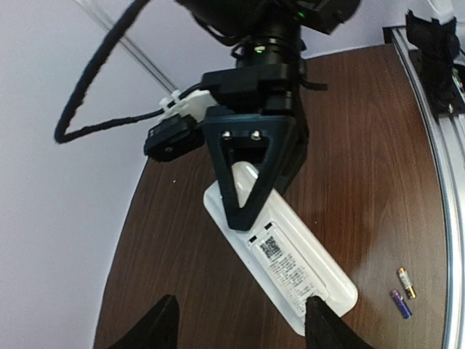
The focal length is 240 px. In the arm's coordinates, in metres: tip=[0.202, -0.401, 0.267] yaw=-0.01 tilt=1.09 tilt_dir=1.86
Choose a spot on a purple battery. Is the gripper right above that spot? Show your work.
Purple battery: pixel (396, 296)
Spot straight below the gripper: (291, 313)
Offset right in the picture ≈ 0.083 m
Offset up in the picture ≈ 0.008 m
Picture right, in the arm's axes = (cos(yaw), sin(yaw)) = (cos(-0.01), sin(-0.01)) = (1.000, -0.010)
Picture up, in the arm's axes = (-sin(yaw), cos(yaw)) = (0.010, 1.000)
Move = offset right × picture right + offset up × picture up = 0.083 × (1.000, -0.010) + 0.008 × (0.010, 1.000) = (0.083, 0.007) m
New position = tip + move = (0.202, -0.401) + (0.083, 0.007) = (0.285, -0.394) m
Distance to move = √(0.083² + 0.007²) = 0.083 m
Lined up (within 0.02 m)? 0.083 ≥ 0.02, so no
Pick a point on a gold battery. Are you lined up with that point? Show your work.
Gold battery: pixel (407, 285)
Spot straight below the gripper: (291, 313)
Offset right in the picture ≈ 0.100 m
Offset up in the picture ≈ 0.017 m
Picture right, in the arm's axes = (cos(yaw), sin(yaw)) = (cos(-0.01), sin(-0.01)) = (1.000, -0.010)
Picture up, in the arm's axes = (-sin(yaw), cos(yaw)) = (0.010, 1.000)
Move = offset right × picture right + offset up × picture up = 0.100 × (1.000, -0.010) + 0.017 × (0.010, 1.000) = (0.100, 0.016) m
New position = tip + move = (0.202, -0.401) + (0.100, 0.016) = (0.302, -0.385) m
Distance to move = √(0.100² + 0.016²) = 0.101 m
Lined up (within 0.02 m)? 0.101 ≥ 0.02, so no
